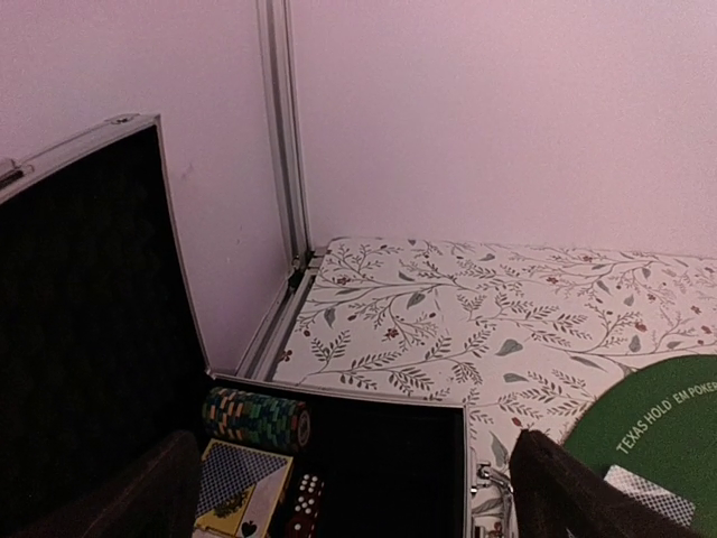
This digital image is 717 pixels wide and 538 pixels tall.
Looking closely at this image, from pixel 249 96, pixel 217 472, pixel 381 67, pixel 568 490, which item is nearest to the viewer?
pixel 568 490

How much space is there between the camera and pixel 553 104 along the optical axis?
1.317ft

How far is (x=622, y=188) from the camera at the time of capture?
434 millimetres

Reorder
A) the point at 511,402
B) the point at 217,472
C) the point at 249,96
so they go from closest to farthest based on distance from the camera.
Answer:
the point at 217,472 → the point at 511,402 → the point at 249,96

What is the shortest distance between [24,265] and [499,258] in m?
0.486

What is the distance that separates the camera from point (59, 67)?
0.150m

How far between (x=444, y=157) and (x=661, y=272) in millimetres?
359

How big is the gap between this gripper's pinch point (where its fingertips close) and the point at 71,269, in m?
0.149

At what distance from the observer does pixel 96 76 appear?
17.9 centimetres

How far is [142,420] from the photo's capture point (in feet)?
0.675

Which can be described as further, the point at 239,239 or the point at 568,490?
the point at 239,239

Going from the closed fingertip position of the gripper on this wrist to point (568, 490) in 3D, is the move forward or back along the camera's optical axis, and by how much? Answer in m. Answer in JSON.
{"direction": "back", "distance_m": 0.031}

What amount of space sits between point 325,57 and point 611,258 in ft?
1.553

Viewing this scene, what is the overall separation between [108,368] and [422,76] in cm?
42.8

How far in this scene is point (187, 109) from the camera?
0.923ft

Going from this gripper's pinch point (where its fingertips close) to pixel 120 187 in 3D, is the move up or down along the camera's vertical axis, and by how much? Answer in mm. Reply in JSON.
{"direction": "up", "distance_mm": 91}

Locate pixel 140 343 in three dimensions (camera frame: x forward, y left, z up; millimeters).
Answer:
(206, 132, -48)

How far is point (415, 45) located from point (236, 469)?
18.00 inches

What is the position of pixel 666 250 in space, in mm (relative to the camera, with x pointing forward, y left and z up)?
(463, -487, 22)

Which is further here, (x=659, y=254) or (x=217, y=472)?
(x=659, y=254)

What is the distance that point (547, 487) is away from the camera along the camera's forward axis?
7.2 cm

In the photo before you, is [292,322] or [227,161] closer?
[227,161]

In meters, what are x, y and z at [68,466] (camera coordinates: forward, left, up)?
(0.138, 0.146, -0.103)

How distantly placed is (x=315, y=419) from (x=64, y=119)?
10.30 inches

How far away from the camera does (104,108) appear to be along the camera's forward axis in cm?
19.2

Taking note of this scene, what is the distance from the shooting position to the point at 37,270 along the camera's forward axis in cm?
12.1

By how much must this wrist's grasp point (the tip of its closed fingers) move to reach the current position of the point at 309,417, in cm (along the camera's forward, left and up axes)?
(17.5, 3.5, -6.2)
